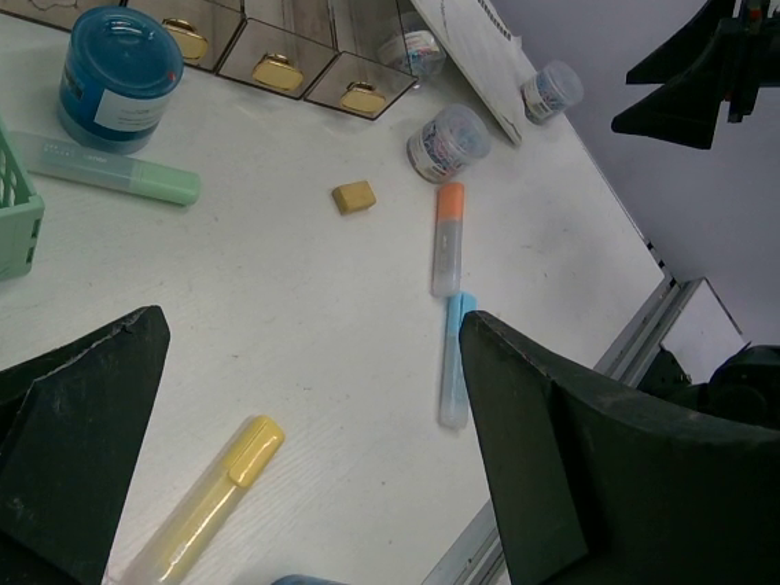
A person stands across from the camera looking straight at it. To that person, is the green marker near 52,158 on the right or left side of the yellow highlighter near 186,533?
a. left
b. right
b
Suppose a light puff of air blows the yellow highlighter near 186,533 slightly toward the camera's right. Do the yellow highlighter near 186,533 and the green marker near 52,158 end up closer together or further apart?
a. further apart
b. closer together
a
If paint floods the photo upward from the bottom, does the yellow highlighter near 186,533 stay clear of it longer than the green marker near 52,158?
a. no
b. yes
a
